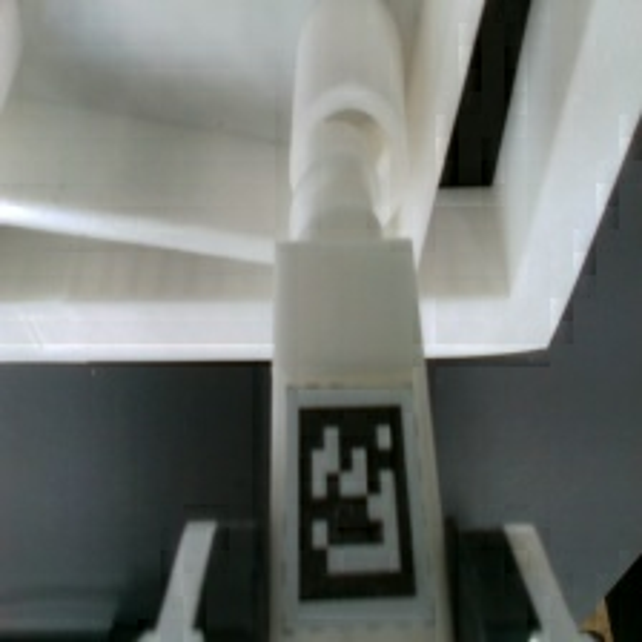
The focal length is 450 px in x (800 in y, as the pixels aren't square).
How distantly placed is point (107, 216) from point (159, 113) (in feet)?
0.087

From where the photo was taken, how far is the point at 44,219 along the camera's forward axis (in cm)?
13.6

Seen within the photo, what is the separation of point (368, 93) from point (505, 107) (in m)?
0.062

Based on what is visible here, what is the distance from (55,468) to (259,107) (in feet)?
0.722

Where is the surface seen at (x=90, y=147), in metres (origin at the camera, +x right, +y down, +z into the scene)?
(-0.075, -0.030, 0.145)

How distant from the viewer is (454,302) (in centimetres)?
15.3

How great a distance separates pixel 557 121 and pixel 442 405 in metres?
0.136

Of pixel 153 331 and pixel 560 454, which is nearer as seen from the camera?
pixel 153 331

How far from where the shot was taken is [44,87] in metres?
0.146

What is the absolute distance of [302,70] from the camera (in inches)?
5.16

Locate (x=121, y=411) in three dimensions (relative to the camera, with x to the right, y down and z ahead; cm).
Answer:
(-11.3, 3.0, 25.1)

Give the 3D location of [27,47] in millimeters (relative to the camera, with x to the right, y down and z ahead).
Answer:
(-92, -46, 139)

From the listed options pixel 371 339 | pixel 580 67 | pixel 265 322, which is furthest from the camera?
pixel 265 322

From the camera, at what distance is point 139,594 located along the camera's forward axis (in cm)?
39.4

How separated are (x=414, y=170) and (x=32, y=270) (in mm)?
132

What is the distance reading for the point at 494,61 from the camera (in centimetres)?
14.6

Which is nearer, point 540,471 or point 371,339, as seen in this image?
point 371,339

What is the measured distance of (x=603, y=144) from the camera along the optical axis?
12.2 cm

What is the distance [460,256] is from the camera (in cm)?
15.8

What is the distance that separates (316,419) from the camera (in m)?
0.078

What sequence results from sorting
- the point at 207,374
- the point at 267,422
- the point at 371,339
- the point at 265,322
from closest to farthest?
1. the point at 371,339
2. the point at 265,322
3. the point at 207,374
4. the point at 267,422

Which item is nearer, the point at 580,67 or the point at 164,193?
the point at 580,67

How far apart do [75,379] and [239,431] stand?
0.281ft
